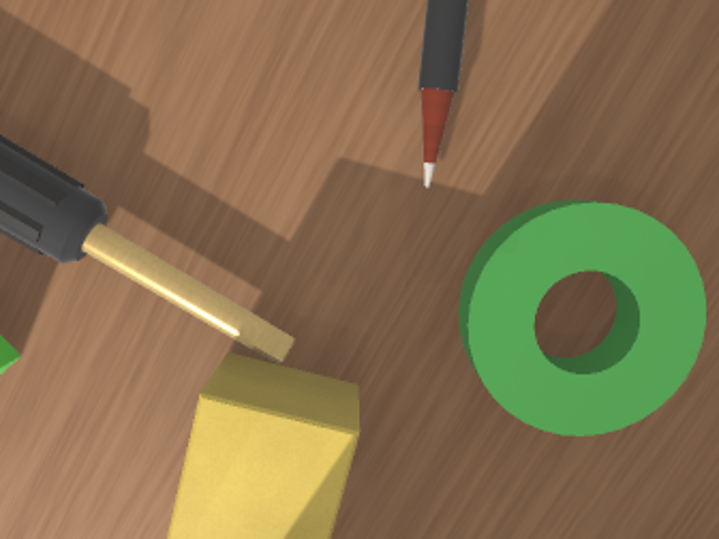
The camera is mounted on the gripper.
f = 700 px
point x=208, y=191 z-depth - 0.22 meters
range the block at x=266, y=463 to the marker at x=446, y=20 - 0.13 meters
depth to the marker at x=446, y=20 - 0.20 meters
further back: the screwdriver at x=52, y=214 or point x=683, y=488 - point x=683, y=488
